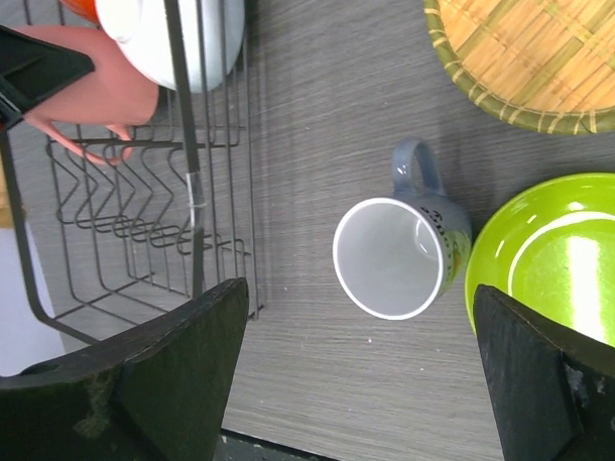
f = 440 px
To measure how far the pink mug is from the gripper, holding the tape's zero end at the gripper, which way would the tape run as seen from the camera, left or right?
left
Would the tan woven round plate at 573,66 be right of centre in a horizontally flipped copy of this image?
no
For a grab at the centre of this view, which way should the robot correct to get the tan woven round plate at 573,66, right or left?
right
